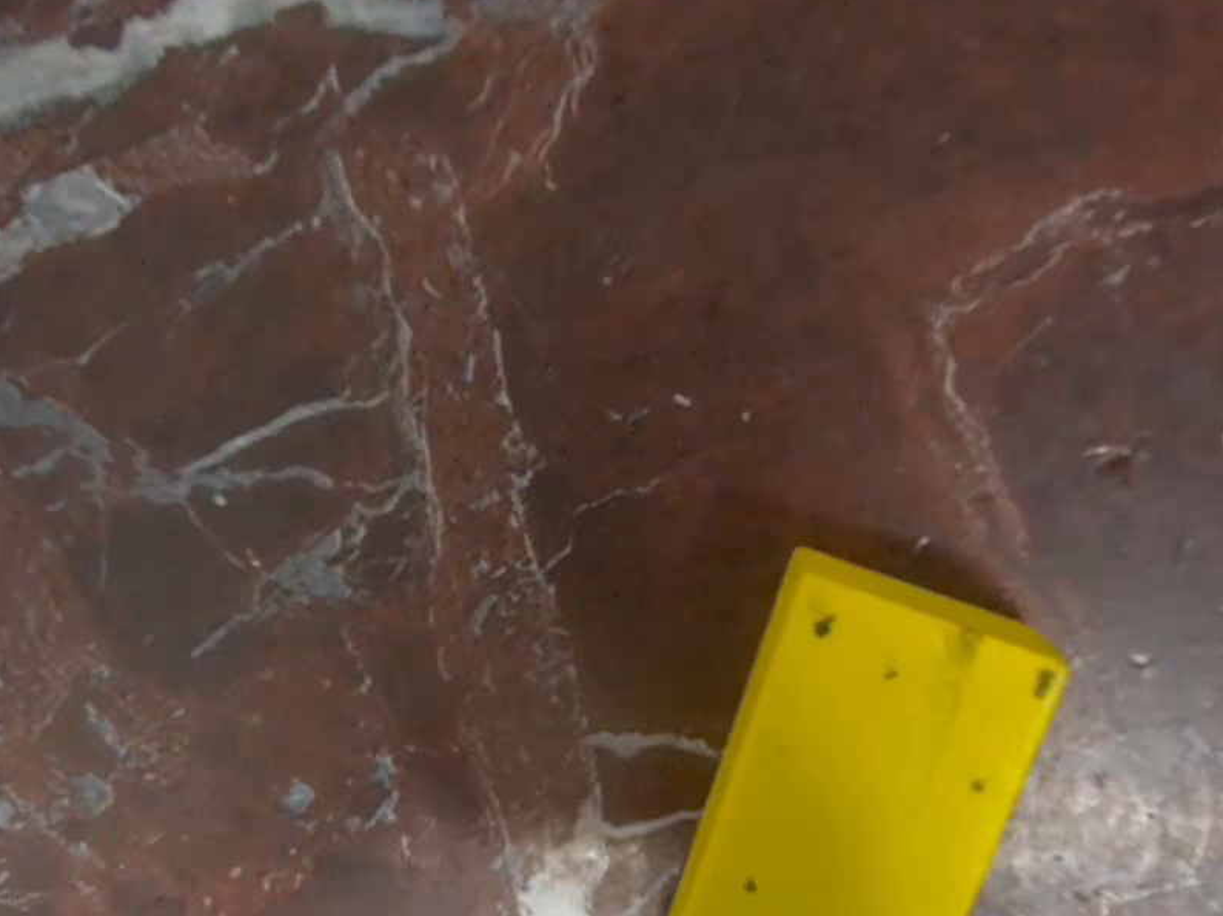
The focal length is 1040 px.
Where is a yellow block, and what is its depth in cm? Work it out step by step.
Position in the image: (898, 704)
Endpoints: (709, 800), (975, 897)
Apparent size = √((975 − 709)² + (897 − 800)²) = 283 px
True size ≈ 3.1 cm
Distance from the camera = focal length × true size / apparent size = 1040 × 3.1 / 283 = 11.4 cm
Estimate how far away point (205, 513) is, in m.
0.135
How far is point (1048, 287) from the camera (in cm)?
11.8
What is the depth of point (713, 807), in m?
0.122
